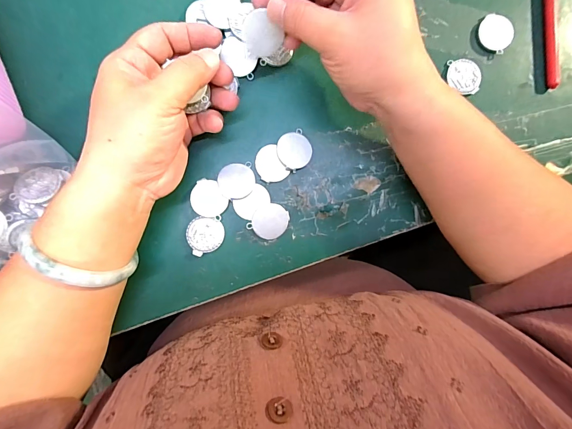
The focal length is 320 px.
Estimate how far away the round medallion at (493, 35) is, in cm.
27.6
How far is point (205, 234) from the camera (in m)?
0.26
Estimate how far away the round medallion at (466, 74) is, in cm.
27.7
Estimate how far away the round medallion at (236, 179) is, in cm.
25.9
